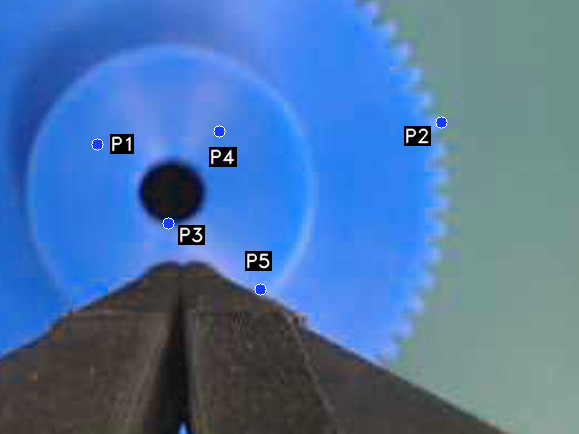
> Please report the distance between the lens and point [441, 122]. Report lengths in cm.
~27.6 cm.
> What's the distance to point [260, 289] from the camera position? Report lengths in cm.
~25.0 cm.
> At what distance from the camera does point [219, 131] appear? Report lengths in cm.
~25.0 cm.
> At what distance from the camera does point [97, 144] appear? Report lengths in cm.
~24.7 cm.
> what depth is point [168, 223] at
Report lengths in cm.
~24.9 cm.
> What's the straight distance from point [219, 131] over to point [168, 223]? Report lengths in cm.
~1.9 cm.
